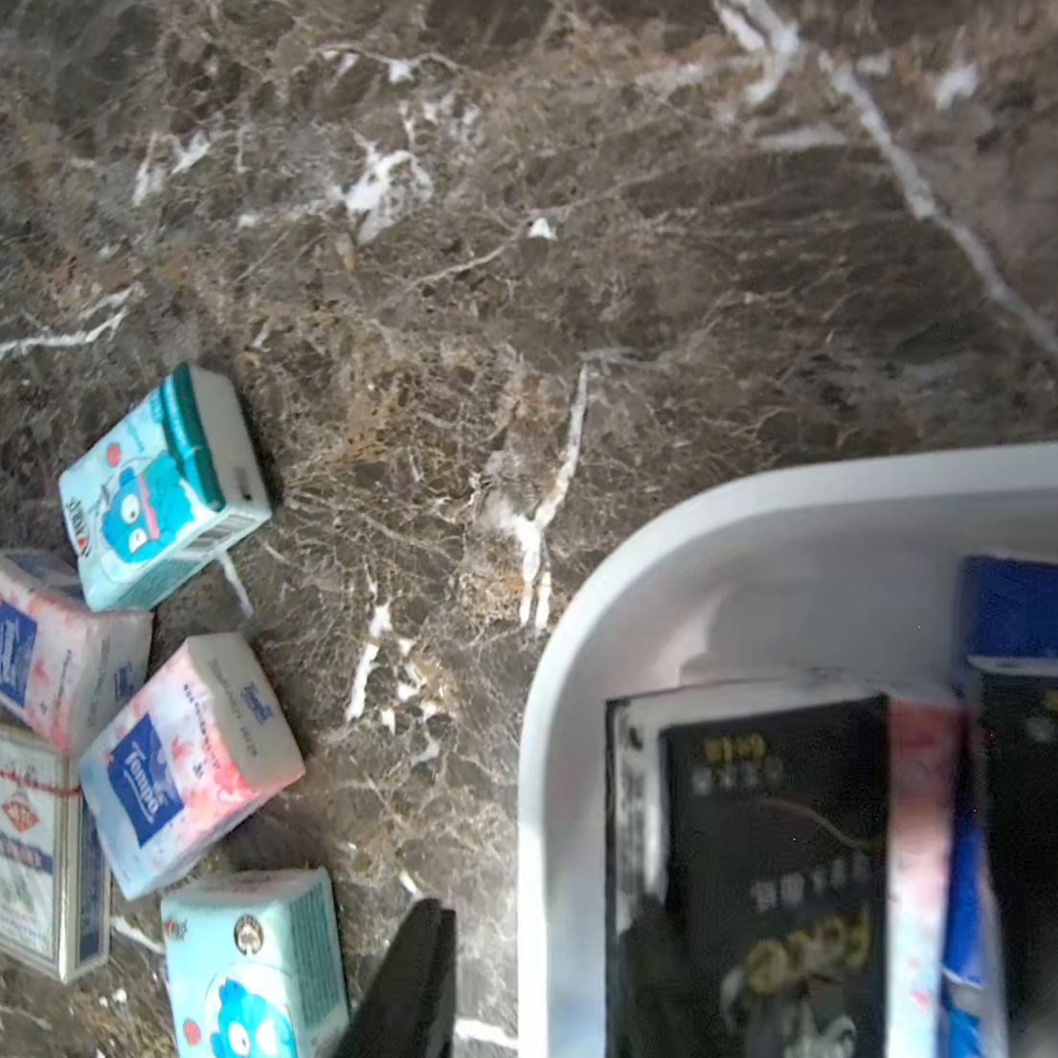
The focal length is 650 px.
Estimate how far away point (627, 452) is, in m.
0.175
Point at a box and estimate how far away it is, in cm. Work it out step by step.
Position in the image: (252, 930)
Opposite edges: (171, 1004), (343, 982)
Size in pixels = sqrt((343 - 171)^2 + (1004 - 982)^2) = 173 px
True size ≈ 5.4 cm
Depth = focal length * true size / size in pixels = 650 * 5.4 / 173 = 20.3 cm
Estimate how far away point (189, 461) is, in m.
0.206
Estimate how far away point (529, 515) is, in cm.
18.7
